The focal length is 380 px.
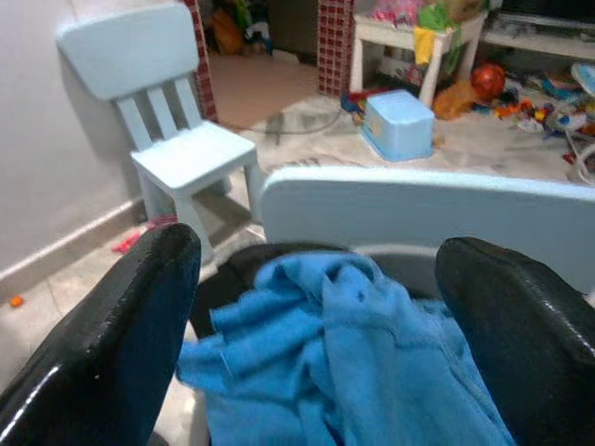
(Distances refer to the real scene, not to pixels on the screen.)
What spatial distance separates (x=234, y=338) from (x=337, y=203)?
0.20 meters

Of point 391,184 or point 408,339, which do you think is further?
point 391,184

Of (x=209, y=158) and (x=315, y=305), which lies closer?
(x=315, y=305)

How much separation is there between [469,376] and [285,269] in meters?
0.13

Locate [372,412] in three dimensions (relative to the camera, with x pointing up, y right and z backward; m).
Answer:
(-0.089, 0.034, -0.178)

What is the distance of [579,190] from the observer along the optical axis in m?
0.37

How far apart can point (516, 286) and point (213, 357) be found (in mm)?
205

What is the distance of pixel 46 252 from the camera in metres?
1.12

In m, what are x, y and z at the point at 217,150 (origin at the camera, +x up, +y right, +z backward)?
(0.217, -0.250, -1.146)

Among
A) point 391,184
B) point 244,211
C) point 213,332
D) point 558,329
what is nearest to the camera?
point 558,329

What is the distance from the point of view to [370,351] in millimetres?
194

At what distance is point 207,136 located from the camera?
3.987 ft

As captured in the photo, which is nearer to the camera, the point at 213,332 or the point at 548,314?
the point at 548,314

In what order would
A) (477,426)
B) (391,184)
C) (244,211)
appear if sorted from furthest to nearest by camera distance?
(244,211) → (391,184) → (477,426)

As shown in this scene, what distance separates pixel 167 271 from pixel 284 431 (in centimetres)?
17.3

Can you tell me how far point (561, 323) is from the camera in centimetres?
6.2

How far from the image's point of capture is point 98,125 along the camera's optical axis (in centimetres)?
110.4

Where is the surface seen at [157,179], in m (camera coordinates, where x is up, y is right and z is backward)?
(0.121, -0.399, -1.065)

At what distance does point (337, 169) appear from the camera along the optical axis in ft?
1.33

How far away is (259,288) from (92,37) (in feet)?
3.30

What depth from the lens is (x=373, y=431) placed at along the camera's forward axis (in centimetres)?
17.3

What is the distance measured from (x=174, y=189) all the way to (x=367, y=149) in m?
0.94

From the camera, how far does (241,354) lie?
0.23 meters
